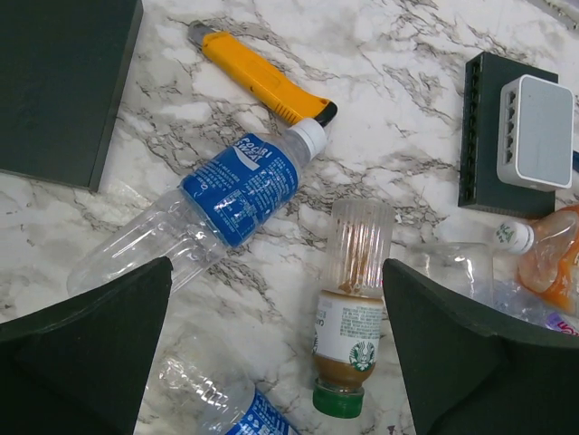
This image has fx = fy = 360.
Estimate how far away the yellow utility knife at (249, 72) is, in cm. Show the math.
Real size ≈ 14.3 cm
Endpoints: (188, 31), (326, 123)
Size in pixels = √((326 − 188)² + (123 − 31)²) = 166 px
Depth = focal length × real size ÷ size in pixels = 360 × 14.3 ÷ 166 = 31.0 cm
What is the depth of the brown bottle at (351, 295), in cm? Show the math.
Real size ≈ 16.9 cm
Endpoints: (337, 417), (363, 200)
Size in pixels = √((363 − 337)² + (417 − 200)²) = 219 px
Depth = focal length × real size ÷ size in pixels = 360 × 16.9 ÷ 219 = 27.8 cm
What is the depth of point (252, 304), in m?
0.30
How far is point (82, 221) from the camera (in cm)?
27.2
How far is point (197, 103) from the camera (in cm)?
30.2
